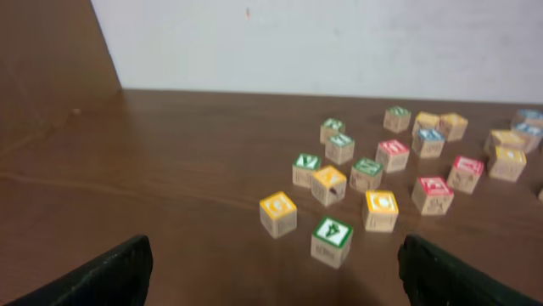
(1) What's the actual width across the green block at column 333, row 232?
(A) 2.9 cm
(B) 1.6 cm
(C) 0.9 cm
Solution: A
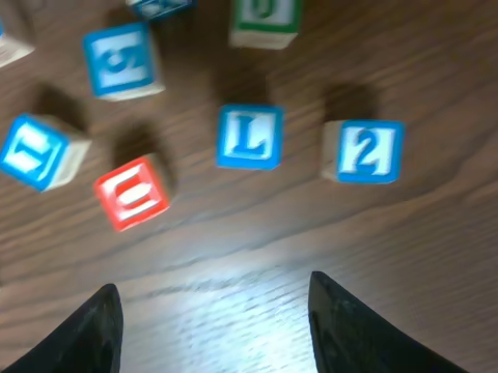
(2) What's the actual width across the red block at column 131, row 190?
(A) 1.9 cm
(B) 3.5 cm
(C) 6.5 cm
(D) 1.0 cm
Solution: B
